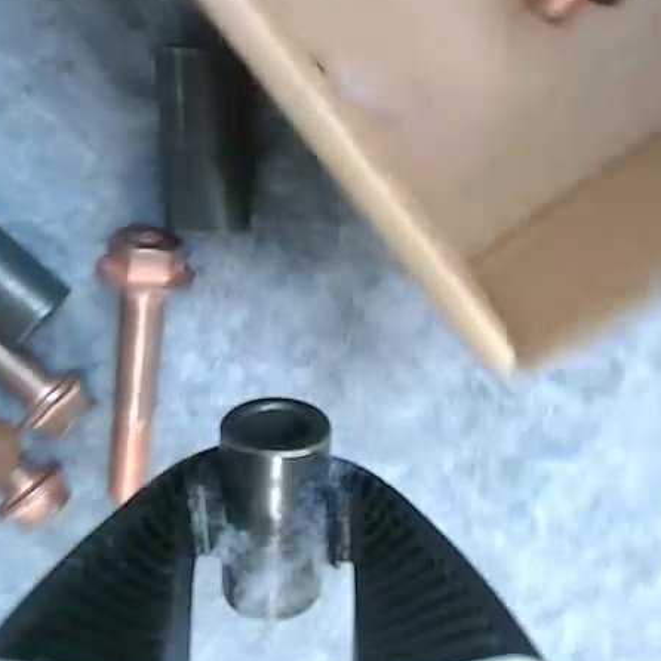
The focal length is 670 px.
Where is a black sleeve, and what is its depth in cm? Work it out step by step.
Location: (274, 492)
Endpoints: (270, 397), (270, 618)
Size in pixels = 618 - 397 = 221 px
Real size ~ 3.8 cm
Depth = focal length * real size / size in pixels = 670 * 3.8 / 221 = 11.5 cm
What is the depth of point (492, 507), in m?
0.176
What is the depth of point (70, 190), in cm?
14.3
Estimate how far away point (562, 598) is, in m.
0.189
